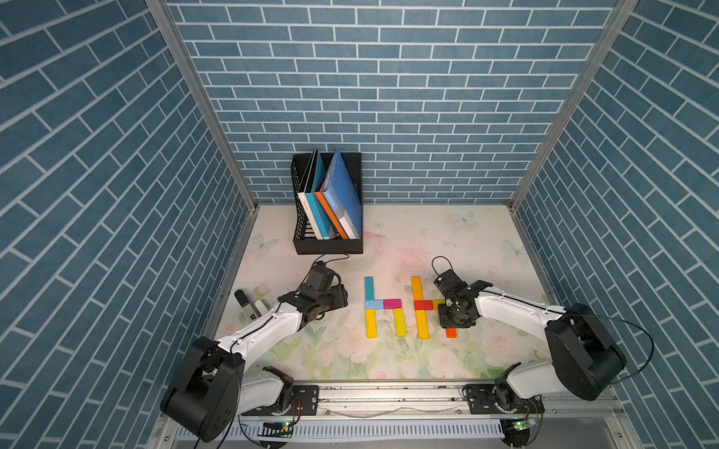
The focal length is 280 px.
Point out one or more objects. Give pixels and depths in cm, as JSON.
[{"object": "red small block", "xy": [418, 305], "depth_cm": 93.7}, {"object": "yellow block", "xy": [400, 325], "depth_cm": 88.5}, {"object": "yellow block", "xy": [422, 321], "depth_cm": 89.5}, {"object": "yellow long block", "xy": [371, 318], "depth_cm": 89.8}, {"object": "orange block", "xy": [416, 285], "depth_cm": 98.0}, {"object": "magenta block", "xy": [388, 304], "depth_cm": 92.0}]
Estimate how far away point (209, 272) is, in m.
0.96
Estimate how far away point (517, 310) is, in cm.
54.4
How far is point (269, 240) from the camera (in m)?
1.11
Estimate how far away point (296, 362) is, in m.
0.82
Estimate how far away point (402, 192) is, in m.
1.24
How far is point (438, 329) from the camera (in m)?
0.88
